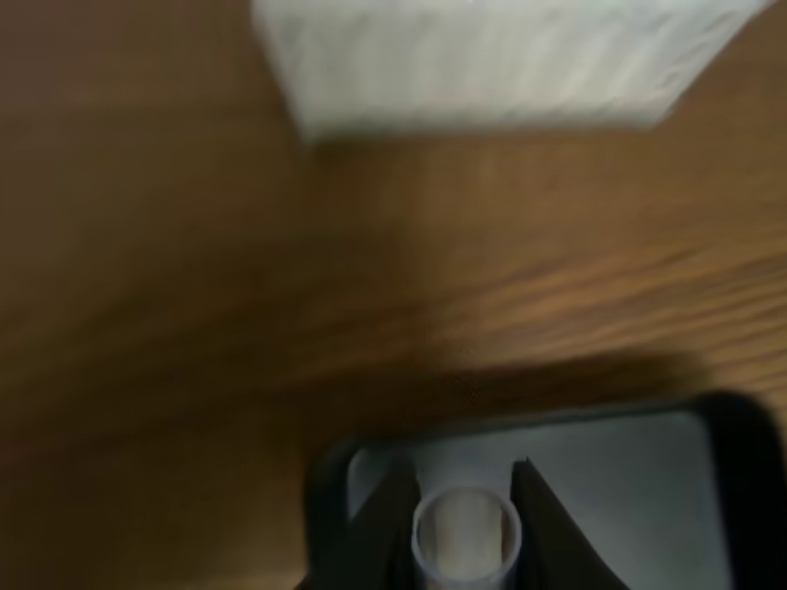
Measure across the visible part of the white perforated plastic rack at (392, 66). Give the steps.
Actual size ≈ 18.5 cm
Opposite edges: (274, 69), (702, 69)
Size in the image = 702 - 274 = 428 px
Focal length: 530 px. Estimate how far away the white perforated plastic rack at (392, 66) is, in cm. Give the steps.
Depth = focal length · actual size / size in the image = 530 · 18.5 / 428 = 22.9 cm
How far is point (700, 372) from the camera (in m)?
0.255
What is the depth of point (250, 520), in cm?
22.3
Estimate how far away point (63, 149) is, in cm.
24.8
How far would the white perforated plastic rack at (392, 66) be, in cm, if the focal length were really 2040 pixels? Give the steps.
Depth = focal length · actual size / size in the image = 2040 · 18.5 / 428 = 88.2 cm
